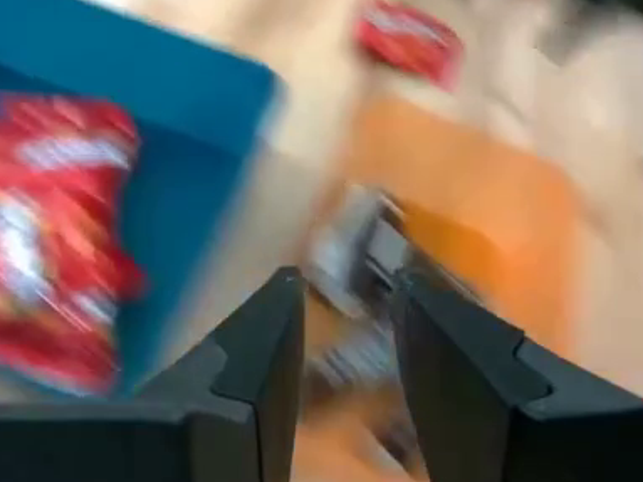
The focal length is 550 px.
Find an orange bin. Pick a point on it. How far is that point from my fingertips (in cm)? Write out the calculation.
Where the fingertips would meet: at (350, 290), depth: about 11.0 cm
Orange bin: at (487, 199), depth: about 32.5 cm
Forward = object depth - fingertip depth = 32.5 - 11.0 = 21.5 cm
Right of the fingertips: about 10.2 cm
Down from the fingertips: about -1.7 cm
Total distance = sqrt(forward^2 + right^2 + down^2) = sqrt(21.5^2 + 10.2^2 + (-1.7)^2) = 23.9 cm
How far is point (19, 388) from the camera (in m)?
0.239
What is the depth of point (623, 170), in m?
0.398
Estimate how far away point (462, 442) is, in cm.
7.2
